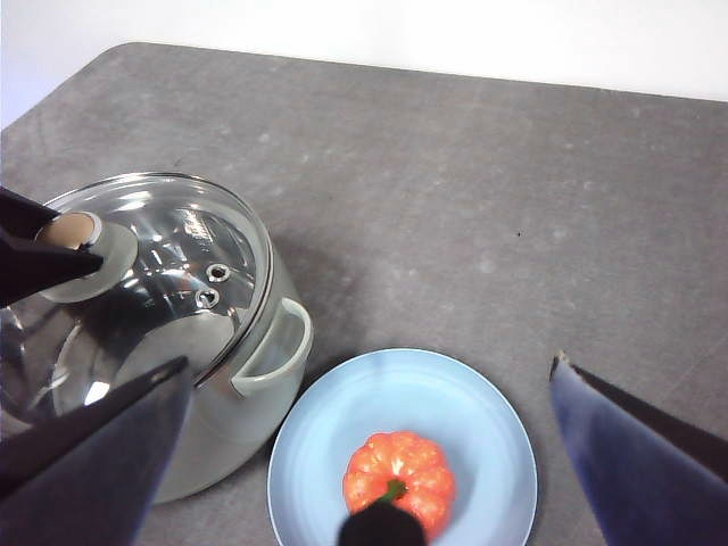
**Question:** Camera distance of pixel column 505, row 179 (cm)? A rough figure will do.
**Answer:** approx. 60 centimetres

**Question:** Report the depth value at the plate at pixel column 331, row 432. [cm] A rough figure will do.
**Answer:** approx. 43 centimetres

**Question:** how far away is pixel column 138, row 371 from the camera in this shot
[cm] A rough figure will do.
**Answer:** approx. 47 centimetres

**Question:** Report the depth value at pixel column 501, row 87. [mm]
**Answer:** approx. 718 millimetres

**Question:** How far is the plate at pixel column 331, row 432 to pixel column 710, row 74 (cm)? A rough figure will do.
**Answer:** approx. 62 centimetres

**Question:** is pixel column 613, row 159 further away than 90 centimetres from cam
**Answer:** no

